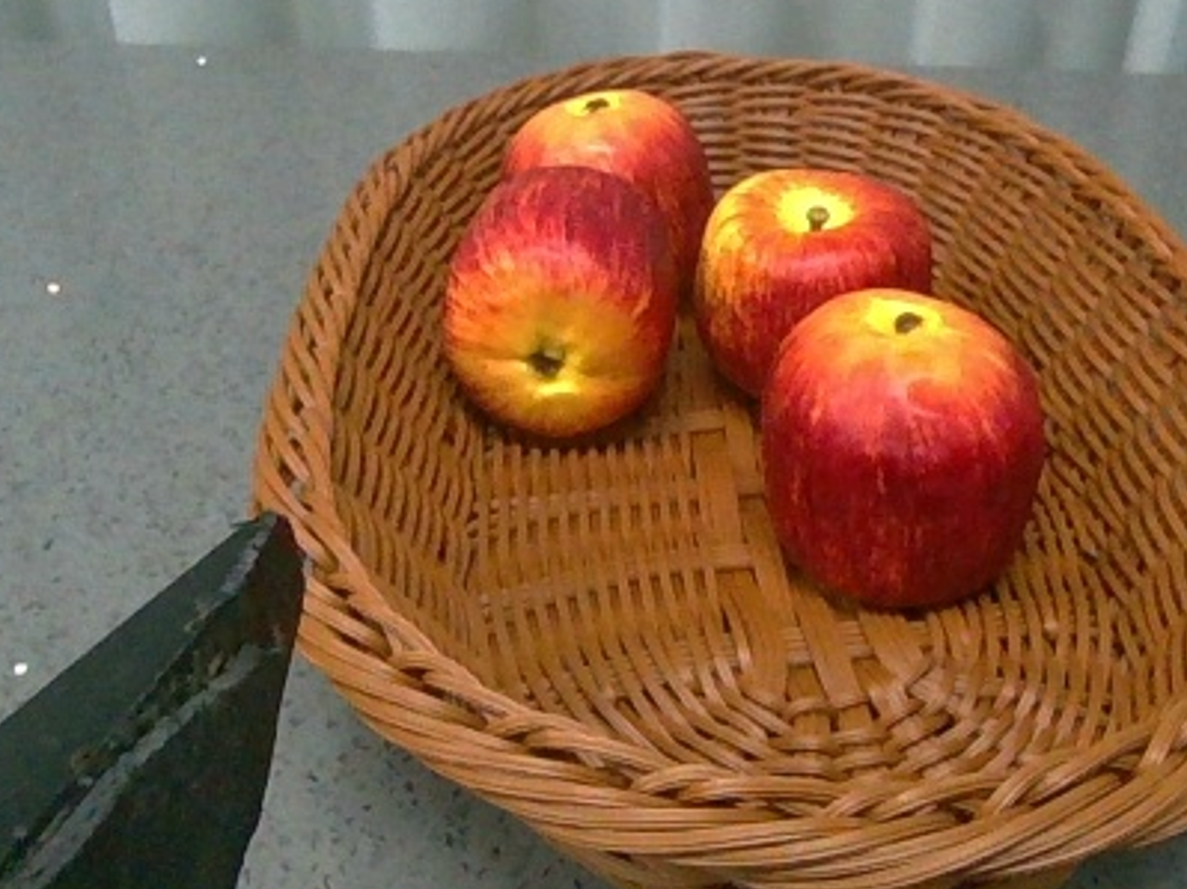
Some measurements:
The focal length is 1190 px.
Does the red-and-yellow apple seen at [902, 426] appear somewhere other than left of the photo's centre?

yes

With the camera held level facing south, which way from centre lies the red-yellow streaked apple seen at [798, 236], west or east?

west

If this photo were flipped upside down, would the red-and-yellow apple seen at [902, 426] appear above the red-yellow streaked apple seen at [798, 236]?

yes

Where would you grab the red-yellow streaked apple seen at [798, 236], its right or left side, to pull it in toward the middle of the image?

left

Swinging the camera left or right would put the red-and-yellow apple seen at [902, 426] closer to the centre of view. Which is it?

right

